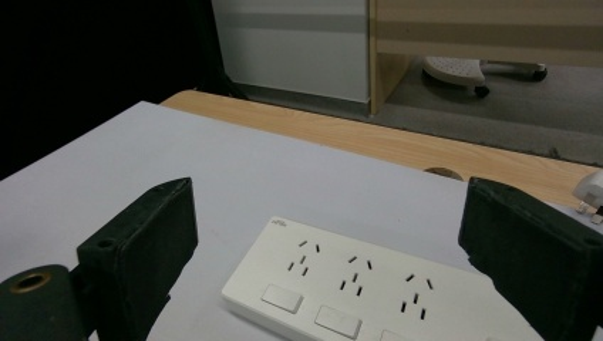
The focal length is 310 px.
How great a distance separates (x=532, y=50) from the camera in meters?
1.131

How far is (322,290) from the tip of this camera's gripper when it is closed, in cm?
14.2

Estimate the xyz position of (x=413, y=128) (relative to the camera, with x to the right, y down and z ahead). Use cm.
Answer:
(53.6, -19.9, 147.5)

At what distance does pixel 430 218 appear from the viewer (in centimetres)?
29.4

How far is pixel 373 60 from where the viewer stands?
4.671ft

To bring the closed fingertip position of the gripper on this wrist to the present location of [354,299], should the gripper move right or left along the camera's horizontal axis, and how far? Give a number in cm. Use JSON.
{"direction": "right", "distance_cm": 3.0}

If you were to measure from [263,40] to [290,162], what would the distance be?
141.6 centimetres

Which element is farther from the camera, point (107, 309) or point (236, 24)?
point (236, 24)

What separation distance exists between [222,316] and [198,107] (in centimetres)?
44.0

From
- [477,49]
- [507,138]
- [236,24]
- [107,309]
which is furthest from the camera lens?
[236,24]

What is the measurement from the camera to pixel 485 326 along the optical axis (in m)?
0.194

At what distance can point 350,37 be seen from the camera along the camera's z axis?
1.400 meters

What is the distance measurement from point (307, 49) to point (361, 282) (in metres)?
1.470

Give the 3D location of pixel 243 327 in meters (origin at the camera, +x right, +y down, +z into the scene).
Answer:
(-0.044, 0.122, 0.239)

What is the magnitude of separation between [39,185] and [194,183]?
240 mm

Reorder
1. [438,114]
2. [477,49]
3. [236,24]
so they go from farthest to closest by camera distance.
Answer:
[236,24], [438,114], [477,49]

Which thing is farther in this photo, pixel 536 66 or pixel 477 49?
pixel 536 66

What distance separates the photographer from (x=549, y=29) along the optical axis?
1.073 meters

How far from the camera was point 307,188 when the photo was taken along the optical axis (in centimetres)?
35.0

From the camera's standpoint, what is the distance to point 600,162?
114.9cm

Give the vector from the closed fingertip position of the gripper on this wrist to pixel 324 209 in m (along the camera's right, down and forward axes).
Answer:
(0.016, 0.034, 0.209)

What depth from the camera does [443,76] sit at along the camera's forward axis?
1669mm

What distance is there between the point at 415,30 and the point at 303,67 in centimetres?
57.0

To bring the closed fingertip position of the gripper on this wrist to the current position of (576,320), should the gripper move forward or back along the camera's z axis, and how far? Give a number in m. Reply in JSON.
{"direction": "back", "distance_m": 0.050}

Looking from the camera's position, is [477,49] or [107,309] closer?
[107,309]

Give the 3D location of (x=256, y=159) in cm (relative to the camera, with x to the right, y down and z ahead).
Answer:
(-5.8, -1.3, 40.4)

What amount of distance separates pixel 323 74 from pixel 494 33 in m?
0.746
